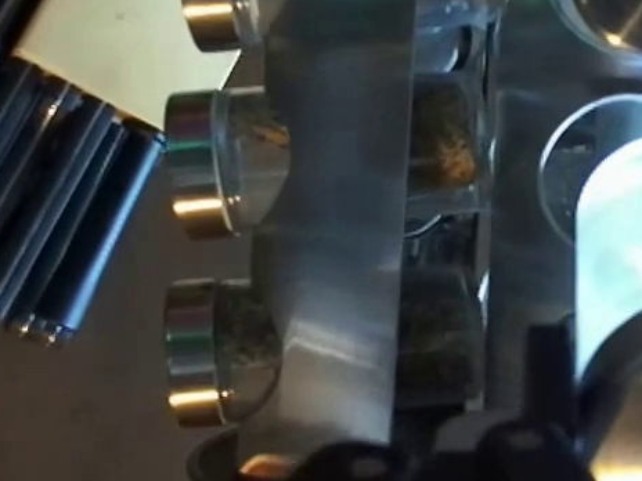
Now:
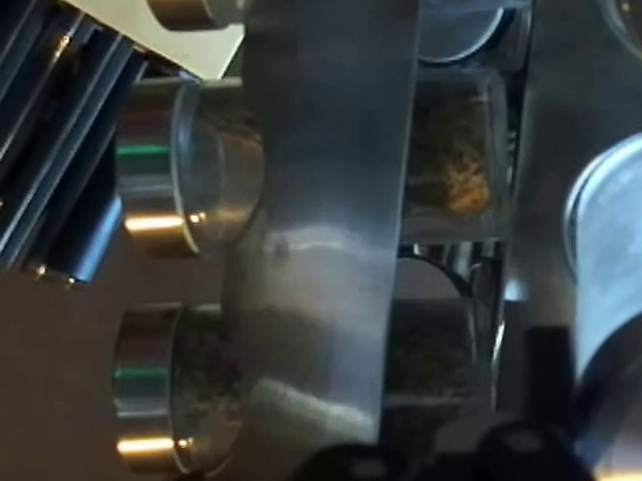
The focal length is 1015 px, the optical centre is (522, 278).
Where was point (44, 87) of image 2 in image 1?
[32, 154]
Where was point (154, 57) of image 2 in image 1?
[131, 121]
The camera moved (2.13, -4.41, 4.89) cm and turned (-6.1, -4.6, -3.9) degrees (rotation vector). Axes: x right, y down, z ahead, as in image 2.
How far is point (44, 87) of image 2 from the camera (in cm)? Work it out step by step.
In image 1: (32, 154)
Lens distortion: small
Without the rotation = (32, 154) rotated by (6.1, 4.6, 3.9) degrees = (133, 19)
Parallax in x = 133 − 44 = 89 px
Pixels from centre = 133 − 522 = -389 px
Depth = (focal length × move right − pixels from centre × move ahead) ÷ parallax = (1015 × 2.13 − (-389) × 4.89) ÷ 89 = (2161.95 − (-1902.21)) ÷ 89 = 4064.16 ÷ 89 = 45.7 cm
